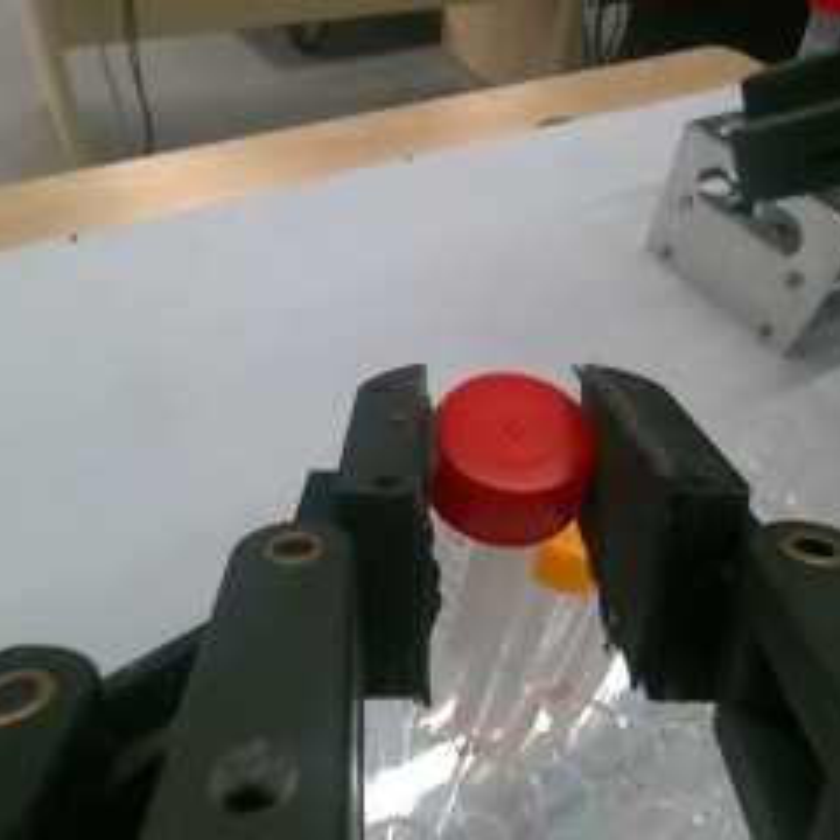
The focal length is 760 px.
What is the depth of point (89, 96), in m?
1.955
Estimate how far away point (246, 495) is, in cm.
28.6
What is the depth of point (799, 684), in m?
0.061
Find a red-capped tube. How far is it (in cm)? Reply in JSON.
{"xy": [509, 460], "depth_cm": 9.8}
